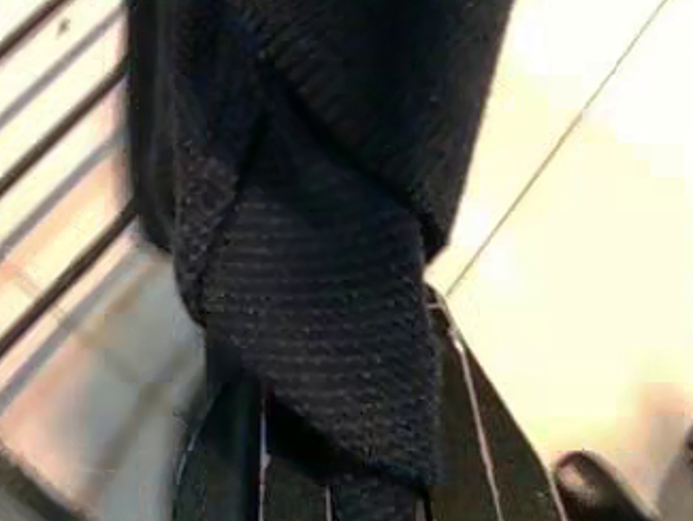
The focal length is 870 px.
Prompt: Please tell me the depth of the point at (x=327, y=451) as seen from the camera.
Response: 7.4cm

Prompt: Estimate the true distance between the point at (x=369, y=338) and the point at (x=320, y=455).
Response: 1.1cm

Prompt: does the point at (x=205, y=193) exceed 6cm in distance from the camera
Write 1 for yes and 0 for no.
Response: 1

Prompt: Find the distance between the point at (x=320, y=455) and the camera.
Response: 7.4cm

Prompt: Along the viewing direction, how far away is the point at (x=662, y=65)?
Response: 104.6cm

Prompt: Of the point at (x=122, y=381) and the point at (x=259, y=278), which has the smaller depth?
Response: the point at (x=259, y=278)

